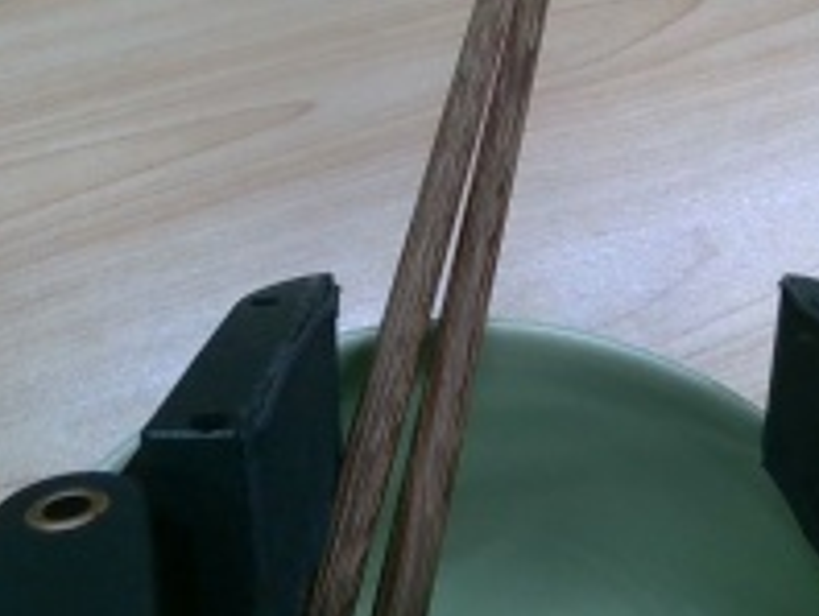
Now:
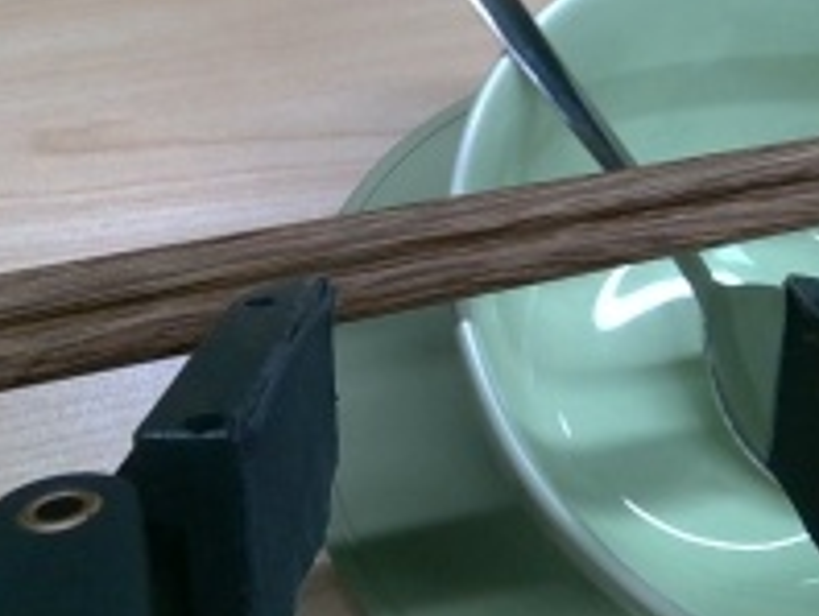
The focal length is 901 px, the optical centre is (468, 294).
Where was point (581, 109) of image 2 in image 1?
out of view
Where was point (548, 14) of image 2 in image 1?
hidden
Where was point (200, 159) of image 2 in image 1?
out of view
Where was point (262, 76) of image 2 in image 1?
out of view
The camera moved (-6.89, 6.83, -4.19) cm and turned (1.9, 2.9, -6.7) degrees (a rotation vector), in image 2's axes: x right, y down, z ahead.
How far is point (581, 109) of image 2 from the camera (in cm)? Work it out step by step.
Match in image 1: out of view, so can't triangulate
Depth ≈ 14.1 cm
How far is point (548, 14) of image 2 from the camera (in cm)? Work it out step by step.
Match in image 1: hidden, so can't triangulate
Depth ≈ 14.0 cm
